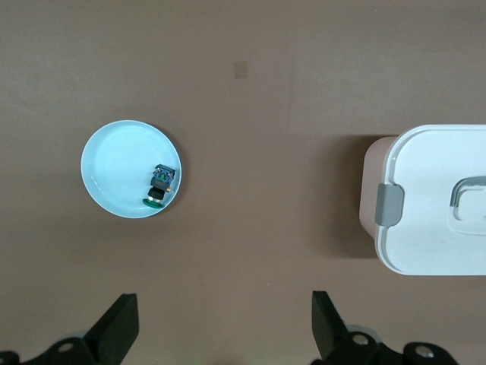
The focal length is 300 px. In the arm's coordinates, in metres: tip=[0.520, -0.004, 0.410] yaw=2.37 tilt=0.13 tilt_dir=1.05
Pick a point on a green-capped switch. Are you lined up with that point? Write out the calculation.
Green-capped switch: at (159, 186)
Where the gripper would land: (232, 171)
Offset right in the picture ≈ -0.135 m
Offset up in the picture ≈ -0.017 m
Picture right, in the arm's axes = (cos(yaw), sin(yaw)) = (cos(2.37), sin(2.37)) = (-0.717, 0.697)
Picture up, in the arm's axes = (-sin(yaw), cos(yaw)) = (-0.697, -0.717)
Move = offset right × picture right + offset up × picture up = -0.135 × (-0.717, 0.697) + (-0.017) × (-0.697, -0.717) = (0.109, -0.082) m
Target = tip + move = (0.520, -0.004) + (0.109, -0.082) = (0.629, -0.086) m
Length of the move = √(0.109² + (-0.082)²) = 0.136 m
Lined up (within 0.02 m)? 0.136 ≥ 0.02, so no
